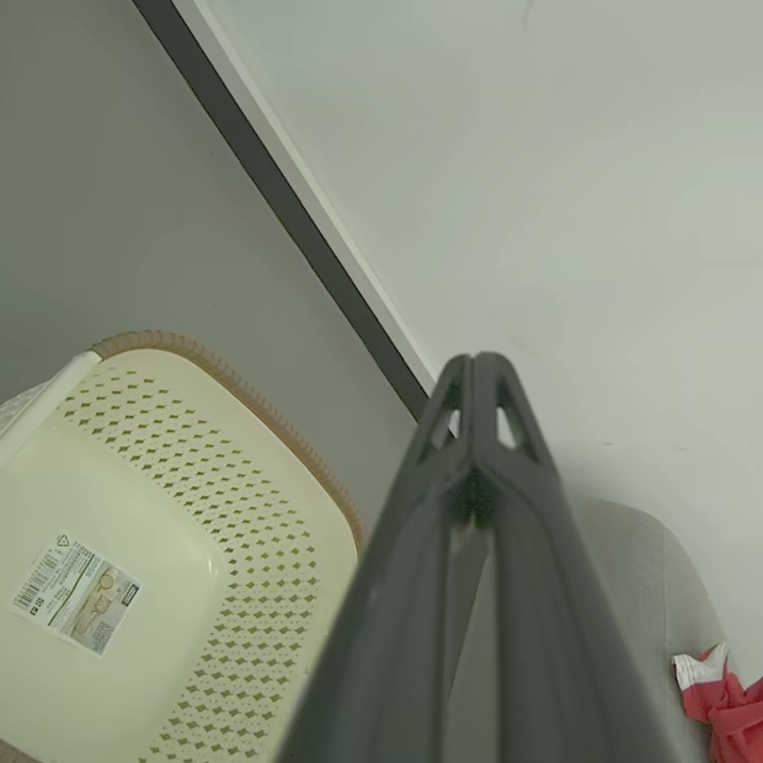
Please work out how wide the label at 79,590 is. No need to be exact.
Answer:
8 centimeters.
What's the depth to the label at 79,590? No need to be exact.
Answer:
44 centimeters.
